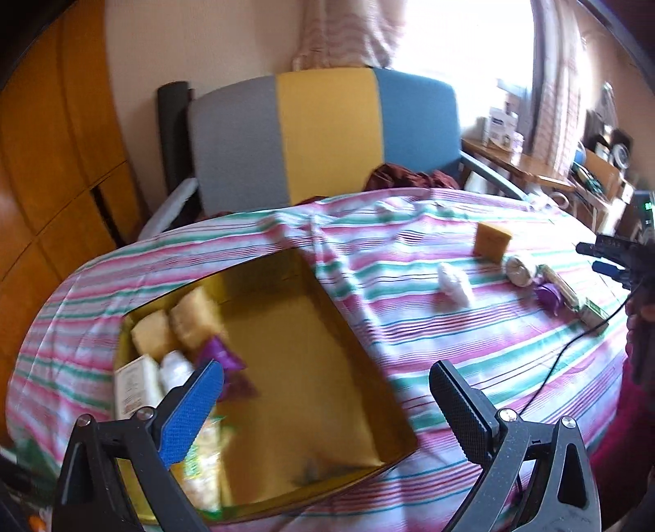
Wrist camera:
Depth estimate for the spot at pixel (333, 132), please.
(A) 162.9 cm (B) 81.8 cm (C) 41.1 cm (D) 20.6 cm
(B)
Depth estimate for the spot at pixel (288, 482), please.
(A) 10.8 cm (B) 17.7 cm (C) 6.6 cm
(B)
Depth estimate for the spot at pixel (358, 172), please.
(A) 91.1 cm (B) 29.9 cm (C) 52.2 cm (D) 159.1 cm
(A)
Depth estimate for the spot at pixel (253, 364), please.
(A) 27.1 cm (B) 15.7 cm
(A)
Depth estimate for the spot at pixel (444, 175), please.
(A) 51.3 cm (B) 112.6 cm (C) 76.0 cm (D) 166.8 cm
(C)
